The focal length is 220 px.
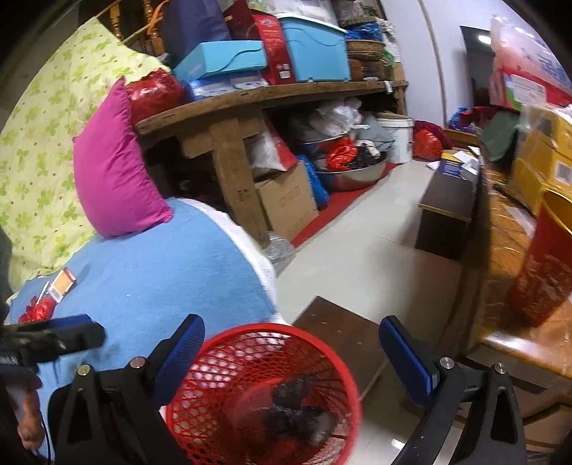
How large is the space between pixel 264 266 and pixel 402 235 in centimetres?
72.0

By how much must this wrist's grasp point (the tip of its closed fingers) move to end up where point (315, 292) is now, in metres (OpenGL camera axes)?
(0.089, -0.103, -0.635)

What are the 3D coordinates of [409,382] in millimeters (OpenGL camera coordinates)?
(50, -55, -71)

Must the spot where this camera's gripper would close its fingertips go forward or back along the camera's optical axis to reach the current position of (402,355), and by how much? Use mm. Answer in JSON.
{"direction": "back", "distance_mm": 49}

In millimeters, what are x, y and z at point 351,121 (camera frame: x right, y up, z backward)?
(314, 666, -941)

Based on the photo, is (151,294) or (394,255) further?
(394,255)

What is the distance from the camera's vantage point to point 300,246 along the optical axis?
3.155 feet

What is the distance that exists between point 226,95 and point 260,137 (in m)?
0.237

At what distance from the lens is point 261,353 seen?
30.6cm

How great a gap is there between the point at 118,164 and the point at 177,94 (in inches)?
10.80

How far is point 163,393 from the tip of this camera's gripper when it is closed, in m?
0.086

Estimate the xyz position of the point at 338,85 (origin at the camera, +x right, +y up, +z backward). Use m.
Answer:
(0.217, 0.740, -0.750)

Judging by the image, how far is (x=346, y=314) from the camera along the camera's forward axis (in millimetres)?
412

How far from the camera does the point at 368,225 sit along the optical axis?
3.200ft

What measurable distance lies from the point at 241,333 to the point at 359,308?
483 mm

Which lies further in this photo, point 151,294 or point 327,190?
point 327,190

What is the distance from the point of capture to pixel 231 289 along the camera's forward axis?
0.324 meters

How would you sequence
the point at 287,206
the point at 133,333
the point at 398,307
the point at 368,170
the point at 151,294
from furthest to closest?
the point at 368,170
the point at 287,206
the point at 398,307
the point at 151,294
the point at 133,333

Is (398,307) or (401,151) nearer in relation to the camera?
(398,307)

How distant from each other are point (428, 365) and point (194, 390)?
0.308 meters

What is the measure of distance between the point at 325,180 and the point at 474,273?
3.291ft

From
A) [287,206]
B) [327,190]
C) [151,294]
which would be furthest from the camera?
[327,190]

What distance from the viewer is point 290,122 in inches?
40.92

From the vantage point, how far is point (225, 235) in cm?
38.2

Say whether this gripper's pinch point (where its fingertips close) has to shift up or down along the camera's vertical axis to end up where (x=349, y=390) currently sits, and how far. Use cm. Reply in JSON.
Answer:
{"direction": "down", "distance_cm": 10.7}

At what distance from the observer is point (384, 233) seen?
35.62 inches

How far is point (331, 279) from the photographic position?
0.791 metres
